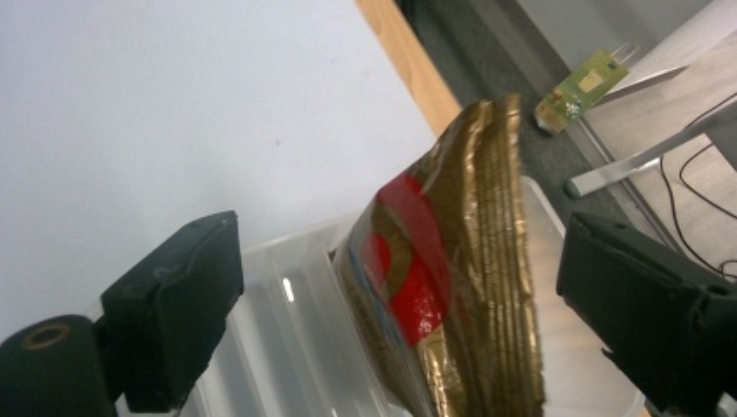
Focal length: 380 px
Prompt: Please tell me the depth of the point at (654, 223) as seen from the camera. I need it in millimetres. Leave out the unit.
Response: 1273

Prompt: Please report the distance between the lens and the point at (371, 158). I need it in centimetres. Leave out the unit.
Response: 29.6

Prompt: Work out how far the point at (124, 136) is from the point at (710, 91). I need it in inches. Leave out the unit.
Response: 92.1

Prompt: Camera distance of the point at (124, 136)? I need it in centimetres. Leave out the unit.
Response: 24.4

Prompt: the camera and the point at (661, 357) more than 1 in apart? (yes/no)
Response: Yes

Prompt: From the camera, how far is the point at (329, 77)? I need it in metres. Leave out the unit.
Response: 0.315

